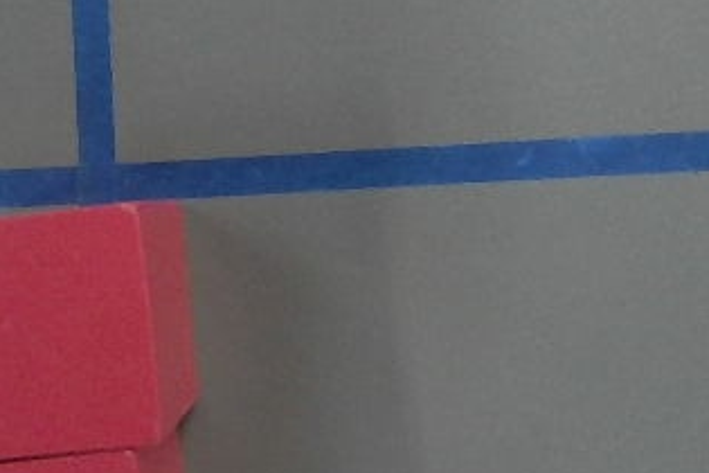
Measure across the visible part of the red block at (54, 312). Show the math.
True span ≈ 5.0 cm
Edge pixels: (45, 214), (67, 454)
Apparent span = √((67 - 45)² + (454 - 214)²) = 241 px
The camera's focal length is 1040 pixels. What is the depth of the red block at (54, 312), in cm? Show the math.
Distance = focal length · true span / apparent span = 1040 · 5.0 / 241 = 21.6 cm
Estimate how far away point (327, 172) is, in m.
0.267
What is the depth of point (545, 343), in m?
0.259
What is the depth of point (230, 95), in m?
0.271
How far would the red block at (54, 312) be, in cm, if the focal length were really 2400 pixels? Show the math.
Distance = focal length · true span / apparent span = 2400 · 5.0 / 241 = 49.8 cm
